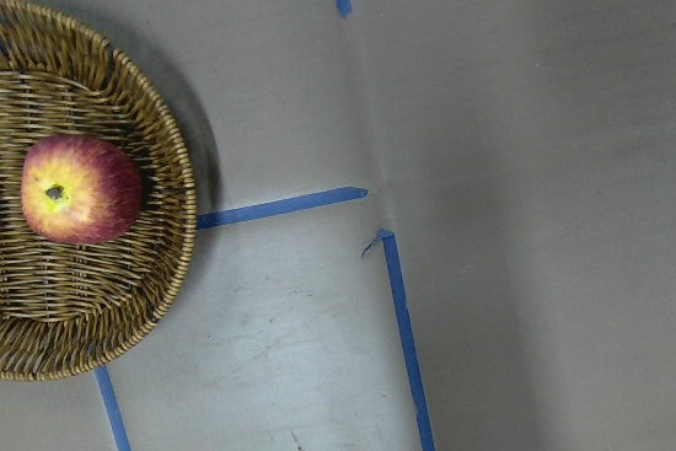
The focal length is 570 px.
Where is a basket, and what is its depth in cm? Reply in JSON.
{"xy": [78, 304], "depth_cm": 41.9}
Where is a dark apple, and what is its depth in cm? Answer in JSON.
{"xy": [80, 181], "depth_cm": 34.1}
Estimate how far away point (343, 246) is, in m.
0.424
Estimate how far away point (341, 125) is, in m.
0.406
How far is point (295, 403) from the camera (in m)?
0.448
